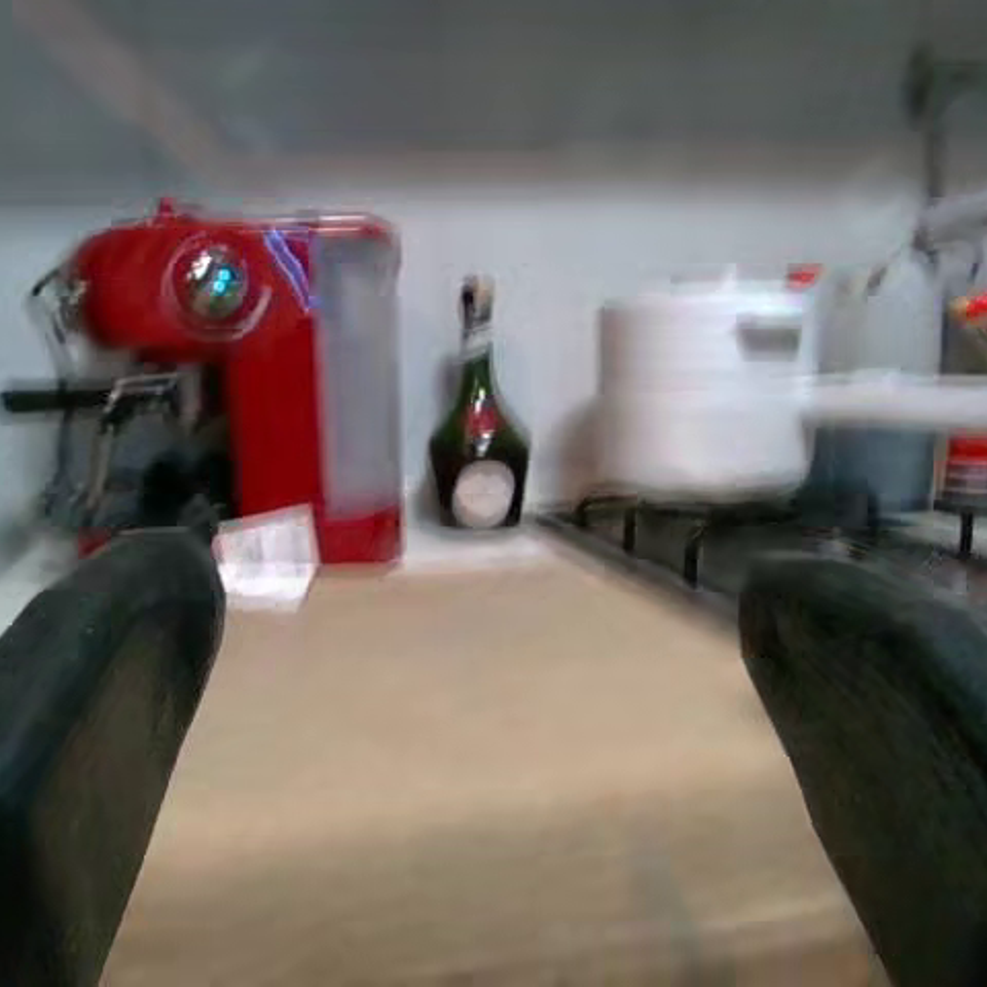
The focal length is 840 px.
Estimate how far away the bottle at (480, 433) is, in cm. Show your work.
Actual size ≈ 23.6 cm
Edge pixels: (480, 278), (480, 527)
Apparent size = 527 - 278 = 249 px
Depth = focal length · actual size / apparent size = 840 · 23.6 / 249 = 79.6 cm
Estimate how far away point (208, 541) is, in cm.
63.7
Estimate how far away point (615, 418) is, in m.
0.740
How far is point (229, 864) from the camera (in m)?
0.305
